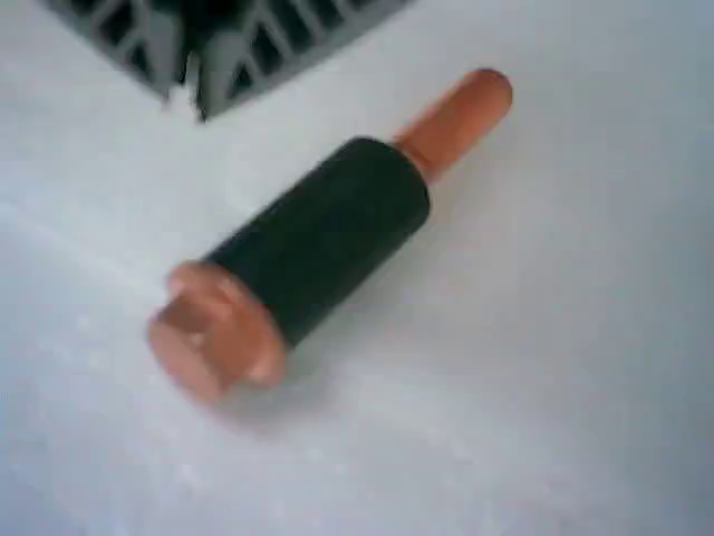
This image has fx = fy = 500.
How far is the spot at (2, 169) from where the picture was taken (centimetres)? 16.9
